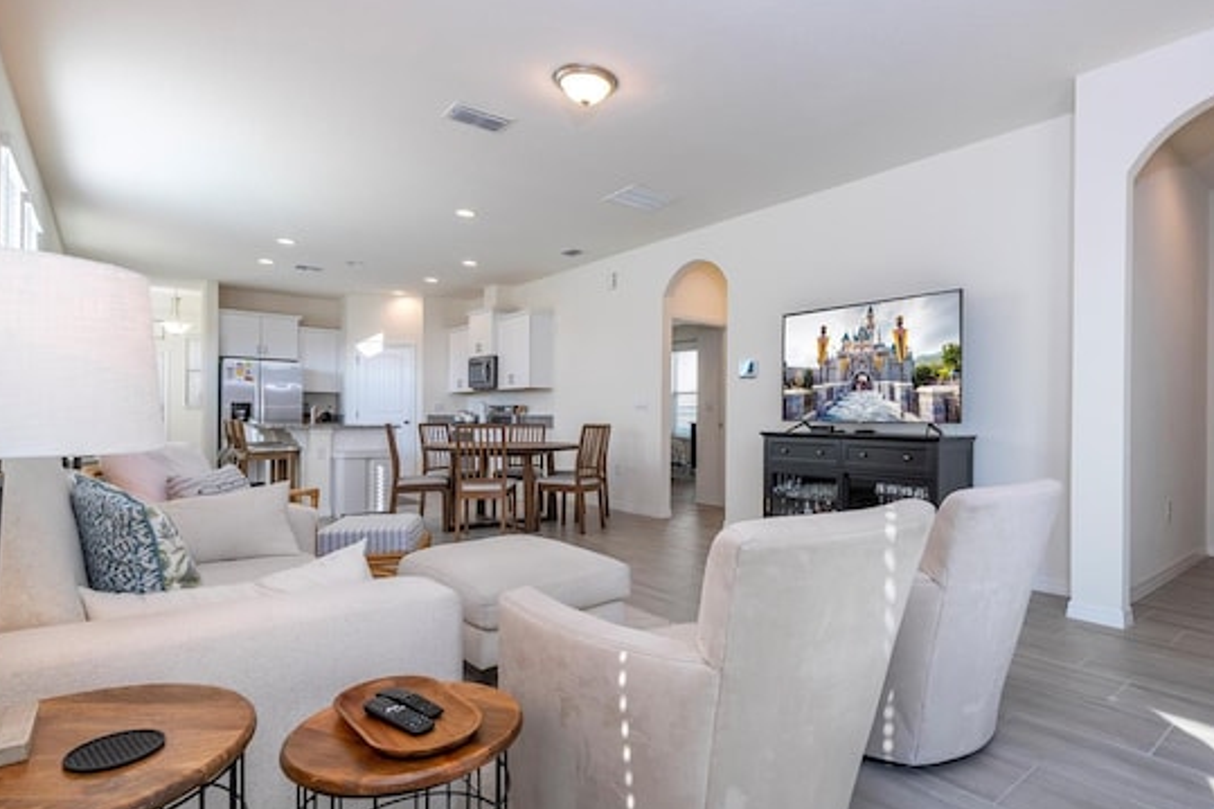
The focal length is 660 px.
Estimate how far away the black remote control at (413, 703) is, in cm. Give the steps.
Edges: (382, 689), (443, 714)
Real size across the line of sight ≈ 11.4 cm
Apparent size = √((443 − 382)² + (714 − 689)²) = 66 px
Depth = focal length × real size / apparent size = 660 × 11.4 / 66 = 114.0 cm
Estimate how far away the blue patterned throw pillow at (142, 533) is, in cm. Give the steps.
Edges: (82, 560), (194, 561)
Real size across the line of sight ≈ 27.7 cm
Apparent size = √((194 − 82)² + (561 − 560)²) = 112 px
Depth = focal length × real size / apparent size = 660 × 27.7 / 112 = 163.2 cm
